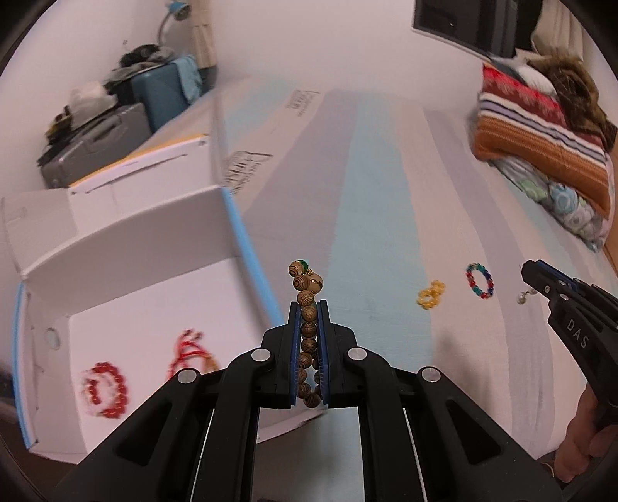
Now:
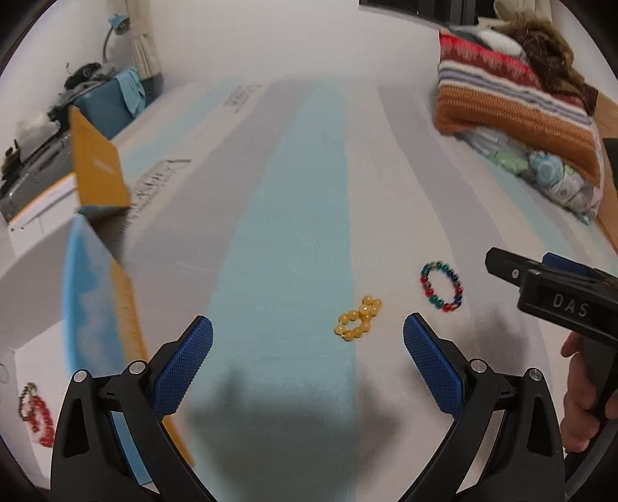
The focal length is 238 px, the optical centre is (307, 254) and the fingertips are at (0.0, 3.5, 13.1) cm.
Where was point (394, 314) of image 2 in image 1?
[452, 295]
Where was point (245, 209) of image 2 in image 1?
[336, 205]
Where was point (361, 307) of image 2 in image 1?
[433, 287]
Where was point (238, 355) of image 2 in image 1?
[352, 314]
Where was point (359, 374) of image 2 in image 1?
[435, 333]
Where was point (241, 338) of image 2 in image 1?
[354, 302]
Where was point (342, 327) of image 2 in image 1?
[422, 299]
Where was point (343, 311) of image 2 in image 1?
[421, 289]
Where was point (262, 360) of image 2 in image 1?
[369, 319]
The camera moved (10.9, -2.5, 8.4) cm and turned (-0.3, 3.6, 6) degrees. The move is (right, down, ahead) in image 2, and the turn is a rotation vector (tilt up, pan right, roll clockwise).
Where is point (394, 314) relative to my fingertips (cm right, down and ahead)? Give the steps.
Same point in image 1: (452, 295)
Lens distortion: too large to triangulate
Depth ≈ 23.1 cm
Right of the camera ≈ 9.2 cm
Down from the camera ≈ 6.3 cm
From the fingertips = (right, down, depth) - fingertips = (9.2, 6.3, 23.1) - (0.0, 3.5, 13.1) = (9.2, 2.8, 10.0) cm
Between the fingers? no
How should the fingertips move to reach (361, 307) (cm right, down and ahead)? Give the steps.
Same point in image 1: (433, 287)
Lens distortion: too large to triangulate
Depth ≈ 22.6 cm
Right of the camera ≈ 5.4 cm
Down from the camera ≈ 5.3 cm
From the fingertips = (right, down, depth) - fingertips = (5.4, 5.3, 22.6) - (0.0, 3.5, 13.1) = (5.4, 1.8, 9.5) cm
Between the fingers? no
